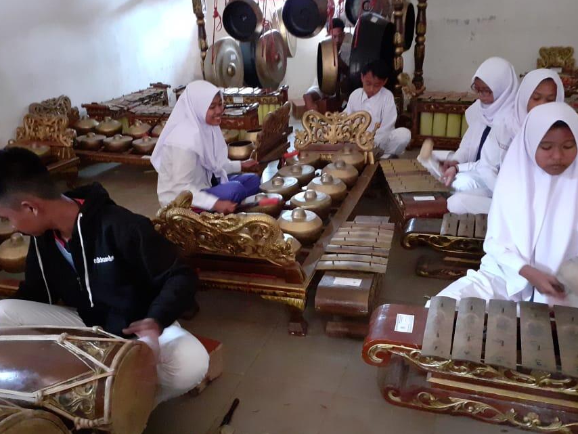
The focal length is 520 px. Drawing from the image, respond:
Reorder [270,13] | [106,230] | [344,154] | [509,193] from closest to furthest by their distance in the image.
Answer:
[106,230] < [509,193] < [344,154] < [270,13]

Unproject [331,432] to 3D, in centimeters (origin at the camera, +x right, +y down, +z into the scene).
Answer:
(15, 77, 183)

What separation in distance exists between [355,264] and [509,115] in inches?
64.9

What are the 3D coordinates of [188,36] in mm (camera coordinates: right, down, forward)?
(-1546, -2764, 7929)

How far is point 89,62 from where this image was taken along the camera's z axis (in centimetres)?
563

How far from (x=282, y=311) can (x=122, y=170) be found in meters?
3.21

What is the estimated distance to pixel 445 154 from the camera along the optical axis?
149 inches

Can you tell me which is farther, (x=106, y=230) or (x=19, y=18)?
(x=19, y=18)

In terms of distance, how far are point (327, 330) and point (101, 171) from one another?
3619 mm

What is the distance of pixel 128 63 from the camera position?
6.31 metres

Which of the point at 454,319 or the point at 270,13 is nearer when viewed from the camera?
the point at 454,319

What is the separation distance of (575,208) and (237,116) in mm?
3165

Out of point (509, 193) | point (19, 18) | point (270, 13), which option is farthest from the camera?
point (270, 13)

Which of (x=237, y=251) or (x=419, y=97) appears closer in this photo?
(x=237, y=251)

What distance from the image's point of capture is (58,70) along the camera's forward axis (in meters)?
5.19

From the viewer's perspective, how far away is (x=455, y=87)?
6922 mm

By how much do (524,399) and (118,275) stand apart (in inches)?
55.6

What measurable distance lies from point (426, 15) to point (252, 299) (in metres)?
5.46

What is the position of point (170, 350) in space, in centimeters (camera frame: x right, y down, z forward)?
(-40, 45, 174)

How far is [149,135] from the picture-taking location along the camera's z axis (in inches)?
186

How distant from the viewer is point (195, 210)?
2.72 meters

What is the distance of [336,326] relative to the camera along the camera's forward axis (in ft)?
7.61

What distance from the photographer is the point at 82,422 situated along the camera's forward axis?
4.14 ft
